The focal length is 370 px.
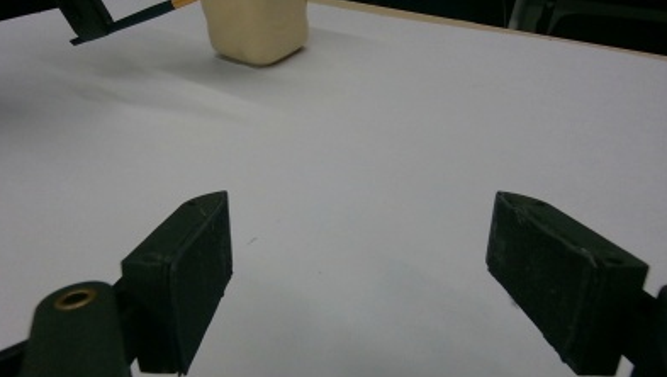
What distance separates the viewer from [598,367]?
0.232ft

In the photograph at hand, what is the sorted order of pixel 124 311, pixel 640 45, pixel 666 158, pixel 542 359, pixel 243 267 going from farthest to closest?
pixel 640 45 > pixel 666 158 > pixel 243 267 > pixel 542 359 > pixel 124 311

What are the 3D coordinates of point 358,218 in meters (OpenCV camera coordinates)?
(0.014, 0.017, 0.208)

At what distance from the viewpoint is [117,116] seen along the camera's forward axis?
0.962 feet

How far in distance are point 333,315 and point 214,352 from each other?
0.052m

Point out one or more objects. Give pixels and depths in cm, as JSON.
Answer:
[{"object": "cup", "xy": [253, 21], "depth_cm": 32.5}]

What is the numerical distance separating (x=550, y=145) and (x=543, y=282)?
0.715 ft

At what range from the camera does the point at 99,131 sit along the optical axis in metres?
0.277

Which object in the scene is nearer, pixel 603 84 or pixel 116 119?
pixel 116 119

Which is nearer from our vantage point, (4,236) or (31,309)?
(31,309)

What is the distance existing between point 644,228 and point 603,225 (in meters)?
0.021

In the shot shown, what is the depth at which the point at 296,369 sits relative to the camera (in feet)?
0.478

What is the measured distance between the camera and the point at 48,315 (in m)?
0.056

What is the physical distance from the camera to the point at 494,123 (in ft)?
0.928

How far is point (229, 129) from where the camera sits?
278 millimetres

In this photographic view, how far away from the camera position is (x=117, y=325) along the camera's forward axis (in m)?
0.054

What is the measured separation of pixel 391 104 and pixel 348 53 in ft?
0.373

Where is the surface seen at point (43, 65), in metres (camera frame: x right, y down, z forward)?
(-0.297, -0.126, 0.369)
